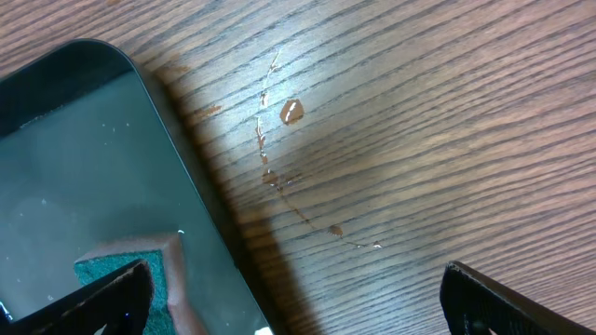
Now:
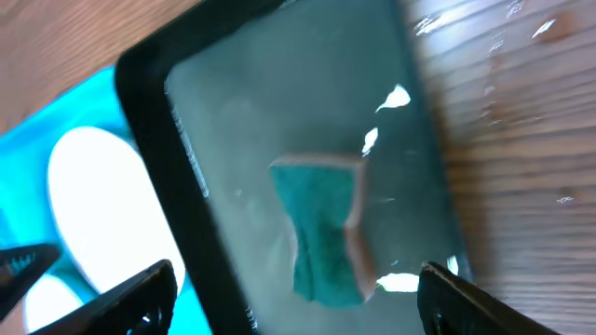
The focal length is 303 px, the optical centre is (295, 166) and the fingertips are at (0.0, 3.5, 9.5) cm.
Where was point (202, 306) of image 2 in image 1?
out of view
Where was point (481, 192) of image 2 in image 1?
[277, 242]
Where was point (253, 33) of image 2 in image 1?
[39, 130]
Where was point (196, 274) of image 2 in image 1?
out of view
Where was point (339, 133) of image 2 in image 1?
[144, 215]
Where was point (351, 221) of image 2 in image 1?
[173, 299]
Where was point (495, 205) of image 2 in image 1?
[291, 250]
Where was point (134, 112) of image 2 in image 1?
out of view
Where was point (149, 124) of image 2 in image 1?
out of view
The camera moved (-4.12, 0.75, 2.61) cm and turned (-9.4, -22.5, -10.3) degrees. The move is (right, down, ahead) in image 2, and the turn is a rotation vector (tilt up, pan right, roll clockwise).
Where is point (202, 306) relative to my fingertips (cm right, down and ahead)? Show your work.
In image 1: out of view, so can't triangulate
Depth by eye: about 22.9 cm
Right of the camera = (x - centre x) * depth / focal length = (202 - 295) * 22.9 / 303 = -7.0 cm
Down from the camera = (y - centre y) * depth / focal length = (306 - 166) * 22.9 / 303 = 10.6 cm
Offset = (right, down, depth) - fingertips = (-7.0, 10.6, 22.9) - (0.0, 3.5, 9.5) = (-7.0, 7.1, 13.4) cm
Between the fingers? no
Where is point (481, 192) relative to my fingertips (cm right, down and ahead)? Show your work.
In image 1: (277, 242)
Lens distortion: small
With the camera's turn undone = (277, 242) rotated by (9.4, 22.5, 10.3) degrees = (389, 199)
Shift in x = 389 - 481 = -92 px
Pixels from centre = 389 - 295 = 94 px
Depth = (focal length * move right - pixels from centre * move ahead) / shift = (303 * (-4.12) - 94 * 2.61) / (-92) = (-1248.36 - 245.34) / (-92) = -1493.7 / (-92) = 16.2 cm
Right of the camera = (x - centre x) * depth / focal length = (481 - 295) * 16.2 / 303 = 9.9 cm
Down from the camera = (y - centre y) * depth / focal length = (192 - 166) * 16.2 / 303 = 1.4 cm
Offset = (right, down, depth) - fingertips = (9.9, 1.4, 16.2) - (0.0, 3.5, 9.5) = (9.9, -2.1, 6.7) cm
Between the fingers? no
